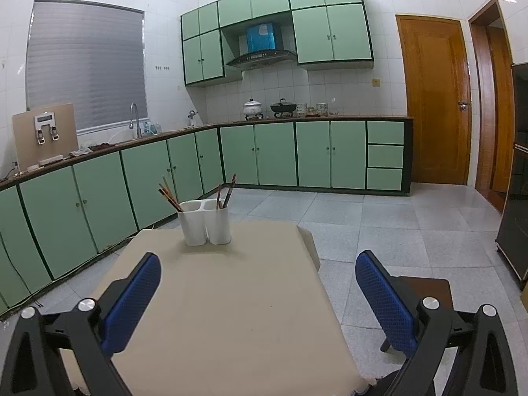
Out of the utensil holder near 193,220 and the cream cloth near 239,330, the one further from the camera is the utensil holder.
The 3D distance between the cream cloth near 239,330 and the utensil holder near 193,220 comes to 36 centimetres.
